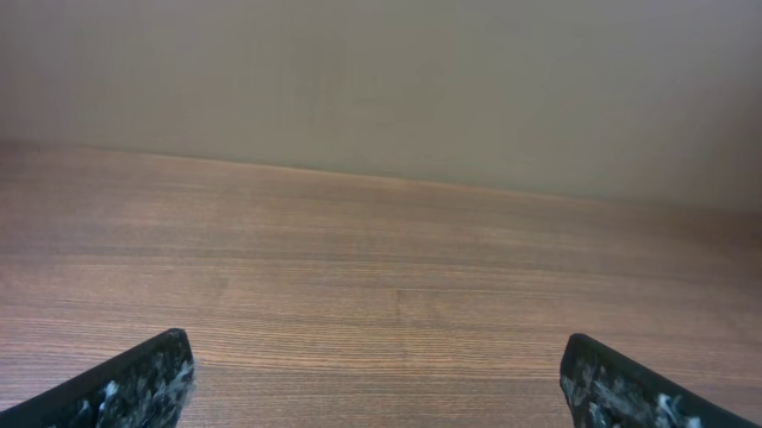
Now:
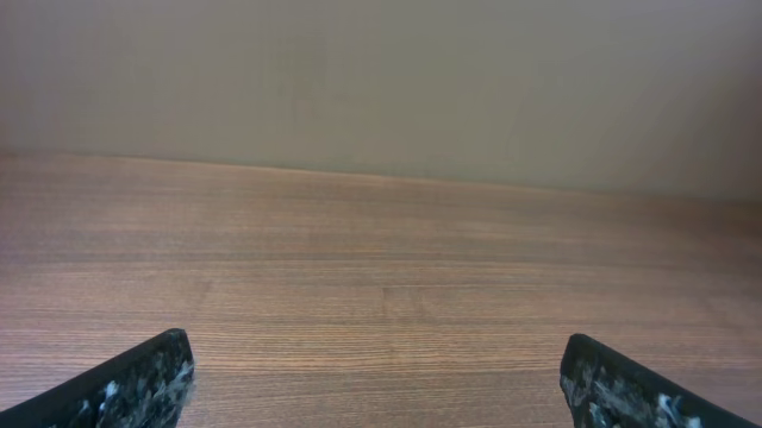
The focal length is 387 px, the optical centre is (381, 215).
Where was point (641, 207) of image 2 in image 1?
[659, 217]
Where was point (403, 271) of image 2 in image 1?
[417, 275]
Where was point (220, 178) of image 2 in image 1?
[238, 177]
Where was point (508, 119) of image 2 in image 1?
[526, 125]
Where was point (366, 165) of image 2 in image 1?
[381, 168]
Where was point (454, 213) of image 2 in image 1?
[469, 218]
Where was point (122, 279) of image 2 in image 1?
[141, 273]
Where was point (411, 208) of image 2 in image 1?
[426, 212]
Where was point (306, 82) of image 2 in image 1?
[325, 83]
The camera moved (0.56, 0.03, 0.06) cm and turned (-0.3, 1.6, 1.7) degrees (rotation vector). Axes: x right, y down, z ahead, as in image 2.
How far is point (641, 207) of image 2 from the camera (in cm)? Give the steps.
Same point in image 1: (659, 217)
Lens distortion: small
Without the rotation = (659, 217) rotated by (0.3, -1.6, -1.7) degrees = (643, 207)
Disparity in x = 643 - 641 = 2 px, too small to triangulate
Estimated depth ≈ 67.3 cm
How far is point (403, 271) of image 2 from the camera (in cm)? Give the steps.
Same point in image 1: (417, 275)
Lens distortion: small
Without the rotation = (417, 275) rotated by (0.3, -1.6, -1.7) degrees = (408, 272)
Disparity in x = 408 - 403 = 5 px, too small to triangulate
Estimated depth ≈ 41.6 cm
